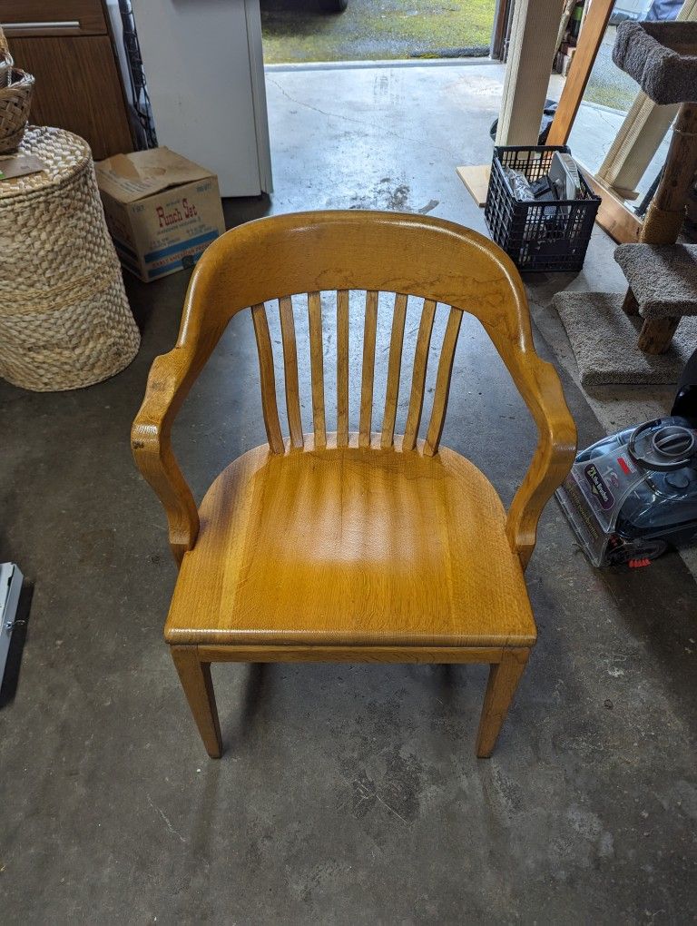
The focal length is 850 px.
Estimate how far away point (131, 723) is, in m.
1.48
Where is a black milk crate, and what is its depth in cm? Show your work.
Pixel: (539, 218)
Endpoints: (497, 146), (571, 270)
Span in the image = sqrt((571 - 497)^2 + (270 - 146)^2) = 144 px
Real span ≈ 41.3 cm
Depth = focal length * real span / span in the image = 850 * 41.3 / 144 = 243.8 cm
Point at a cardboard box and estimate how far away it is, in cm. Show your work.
Pixel: (159, 211)
Endpoints: (125, 154), (192, 265)
Span in the image = sqrt((192 - 125)^2 + (265 - 154)^2) = 130 px
Real span ≈ 36.0 cm
Depth = focal length * real span / span in the image = 850 * 36.0 / 130 = 235.4 cm
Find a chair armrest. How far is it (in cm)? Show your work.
Pixel: (160, 448)
Endpoints: (158, 357), (177, 562)
Span in the image = sqrt((177 - 158)^2 + (562 - 357)^2) = 206 px
Real span ≈ 27.3 cm
Depth = focal length * real span / span in the image = 850 * 27.3 / 206 = 112.6 cm
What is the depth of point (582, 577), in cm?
167.4
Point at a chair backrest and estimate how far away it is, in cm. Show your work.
Pixel: (369, 271)
Endpoints: (189, 299), (527, 321)
Span in the image = sqrt((527 - 189)^2 + (321 - 299)^2) = 339 px
Real span ≈ 49.2 cm
Depth = focal length * real span / span in the image = 850 * 49.2 / 339 = 123.4 cm
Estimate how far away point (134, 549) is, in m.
1.72
